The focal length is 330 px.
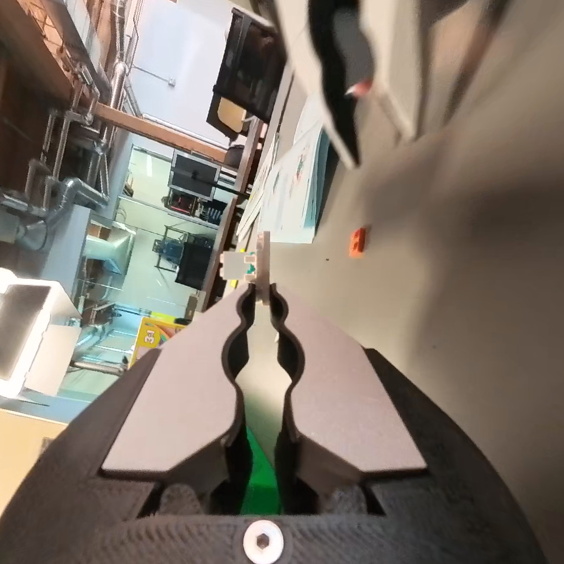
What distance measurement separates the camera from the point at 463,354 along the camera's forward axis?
110 millimetres

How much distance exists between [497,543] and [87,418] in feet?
0.27

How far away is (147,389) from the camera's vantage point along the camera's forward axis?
7.8 centimetres

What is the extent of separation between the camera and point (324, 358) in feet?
0.30

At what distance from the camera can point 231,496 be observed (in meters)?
0.18

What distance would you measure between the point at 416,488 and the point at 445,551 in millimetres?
12

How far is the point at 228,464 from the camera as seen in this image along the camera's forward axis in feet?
0.22

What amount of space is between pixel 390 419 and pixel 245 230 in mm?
616

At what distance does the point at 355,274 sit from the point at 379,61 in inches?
3.89

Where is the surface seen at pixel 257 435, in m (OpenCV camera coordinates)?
(-0.022, 0.135, 0.270)

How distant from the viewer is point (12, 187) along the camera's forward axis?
4150mm

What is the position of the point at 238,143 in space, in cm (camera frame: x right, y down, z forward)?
(-68.8, -205.5, 521.9)

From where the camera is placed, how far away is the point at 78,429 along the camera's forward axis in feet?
0.22

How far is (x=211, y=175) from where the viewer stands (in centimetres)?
224.8

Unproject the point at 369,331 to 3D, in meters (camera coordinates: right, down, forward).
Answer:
(0.044, 0.026, 0.165)

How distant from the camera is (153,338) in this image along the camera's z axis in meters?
0.50
